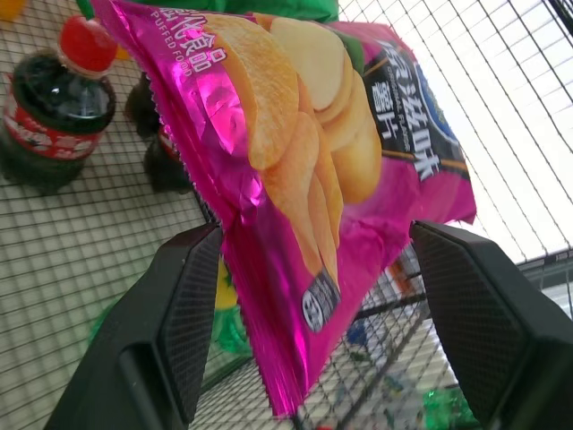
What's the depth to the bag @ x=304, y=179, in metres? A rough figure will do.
Somewhere near 0.11 metres.
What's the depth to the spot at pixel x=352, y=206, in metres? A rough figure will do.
Somewhere near 0.13 metres.
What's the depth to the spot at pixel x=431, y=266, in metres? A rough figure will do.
Somewhere near 0.09 metres.
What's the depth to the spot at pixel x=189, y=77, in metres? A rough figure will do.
Somewhere near 0.10 metres.
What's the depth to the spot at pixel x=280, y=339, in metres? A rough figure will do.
Somewhere near 0.10 metres.
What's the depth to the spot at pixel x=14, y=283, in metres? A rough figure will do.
Somewhere near 0.26 metres.
